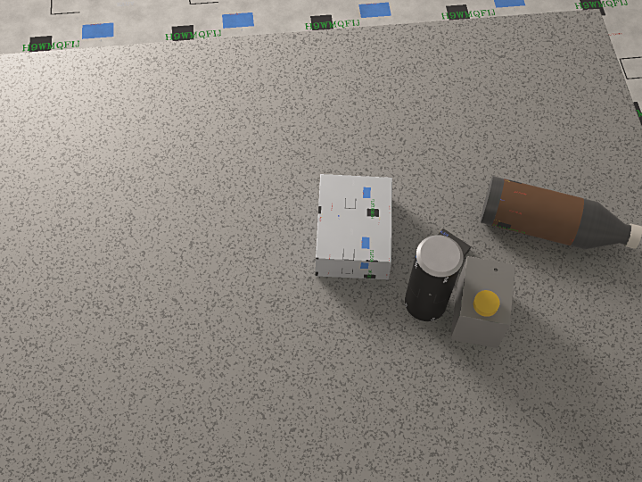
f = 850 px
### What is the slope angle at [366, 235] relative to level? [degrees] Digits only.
0

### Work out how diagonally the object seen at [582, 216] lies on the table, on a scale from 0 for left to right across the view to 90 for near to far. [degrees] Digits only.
16

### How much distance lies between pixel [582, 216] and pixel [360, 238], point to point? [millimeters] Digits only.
280

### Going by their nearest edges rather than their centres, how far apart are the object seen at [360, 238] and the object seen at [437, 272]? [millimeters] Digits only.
29

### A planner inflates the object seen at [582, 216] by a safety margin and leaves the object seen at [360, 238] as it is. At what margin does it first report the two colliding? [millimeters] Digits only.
117

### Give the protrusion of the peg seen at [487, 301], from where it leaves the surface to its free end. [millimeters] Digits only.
9

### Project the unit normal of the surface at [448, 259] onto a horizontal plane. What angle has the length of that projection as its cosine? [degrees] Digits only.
90

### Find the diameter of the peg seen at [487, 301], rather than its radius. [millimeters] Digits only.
29

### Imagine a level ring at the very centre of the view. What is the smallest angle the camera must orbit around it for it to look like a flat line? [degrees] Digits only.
61

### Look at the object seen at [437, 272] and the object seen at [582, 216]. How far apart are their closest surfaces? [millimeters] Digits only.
102

